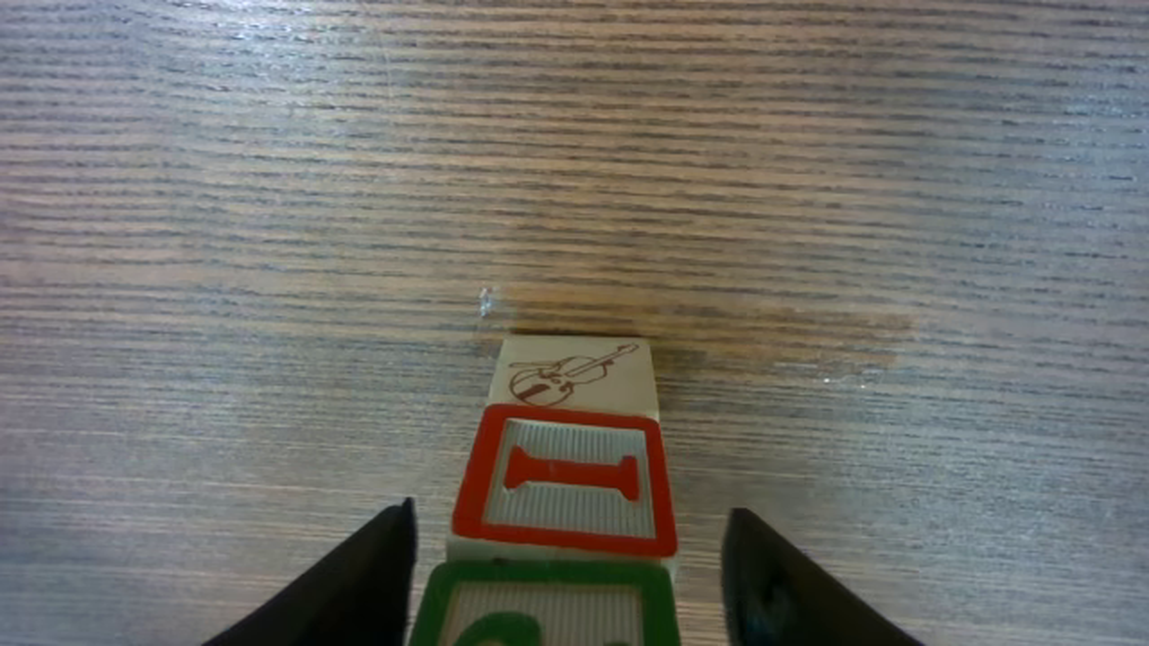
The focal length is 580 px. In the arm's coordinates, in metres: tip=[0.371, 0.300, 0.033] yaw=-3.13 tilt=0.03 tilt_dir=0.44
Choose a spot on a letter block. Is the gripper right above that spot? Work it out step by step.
Letter block: at (508, 603)
Spot straight below the gripper: (574, 393)
Error right in the picture ≈ -0.006 m
Error up in the picture ≈ 0.014 m (as if seen from straight overhead; perspective puts the point's pixel below the landing spot)
Picture right, in the arm's axes = (cos(yaw), sin(yaw)) = (cos(-3.13), sin(-3.13)) = (-1.000, -0.012)
Picture up, in the arm's axes = (-sin(yaw), cos(yaw)) = (0.012, -1.000)
Move = error right * picture right + error up * picture up = -0.006 * (-1.000, -0.012) + 0.014 * (0.012, -1.000) = (0.006, -0.014) m
Target = tip + move = (0.371, 0.300) + (0.006, -0.014) = (0.377, 0.286) m
Length of the move = sqrt(0.006^2 + (-0.014)^2) = 0.015 m
Lined up (within 0.02 m)? 0.015 < 0.02, so yes
